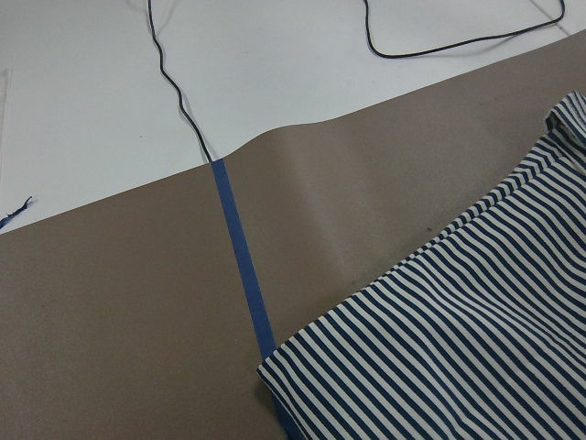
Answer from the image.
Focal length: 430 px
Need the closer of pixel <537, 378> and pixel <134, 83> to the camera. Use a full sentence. Out of pixel <537, 378> and pixel <134, 83>, closest to the camera is pixel <537, 378>.
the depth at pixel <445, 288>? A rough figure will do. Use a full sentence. Along the camera's viewing axis, pixel <445, 288> is 24 centimetres out.
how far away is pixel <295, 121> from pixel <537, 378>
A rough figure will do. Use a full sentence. The distance of pixel <537, 378> from pixel <295, 121> is about 35 centimetres.
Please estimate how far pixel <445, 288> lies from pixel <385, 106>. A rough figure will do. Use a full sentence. The distance from pixel <445, 288> to pixel <385, 106> is 16 centimetres.
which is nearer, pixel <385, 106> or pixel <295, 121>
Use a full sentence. In this photo, of pixel <385, 106> and pixel <295, 121>, the one closer to the camera is pixel <385, 106>.
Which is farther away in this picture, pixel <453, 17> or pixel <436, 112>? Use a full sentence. Of pixel <453, 17> and pixel <436, 112>, the camera is farther from pixel <453, 17>.
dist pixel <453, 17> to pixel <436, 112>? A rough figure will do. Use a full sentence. The segment joining pixel <453, 17> and pixel <436, 112> has a length of 28 centimetres.
